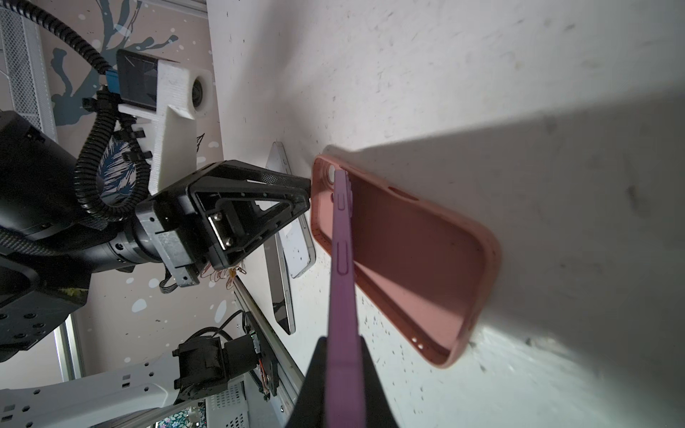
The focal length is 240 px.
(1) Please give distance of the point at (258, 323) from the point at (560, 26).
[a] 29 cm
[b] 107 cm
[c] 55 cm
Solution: c
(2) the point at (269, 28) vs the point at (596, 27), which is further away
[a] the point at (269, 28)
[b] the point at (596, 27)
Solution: a
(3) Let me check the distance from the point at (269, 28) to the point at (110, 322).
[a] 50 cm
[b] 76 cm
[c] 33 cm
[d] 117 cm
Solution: b
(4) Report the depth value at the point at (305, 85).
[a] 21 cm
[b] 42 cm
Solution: a
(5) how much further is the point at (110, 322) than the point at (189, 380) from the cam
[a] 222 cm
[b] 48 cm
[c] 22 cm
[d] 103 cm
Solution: c
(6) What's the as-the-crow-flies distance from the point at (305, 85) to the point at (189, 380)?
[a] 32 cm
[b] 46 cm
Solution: b
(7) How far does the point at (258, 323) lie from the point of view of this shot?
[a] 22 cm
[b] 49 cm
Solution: b
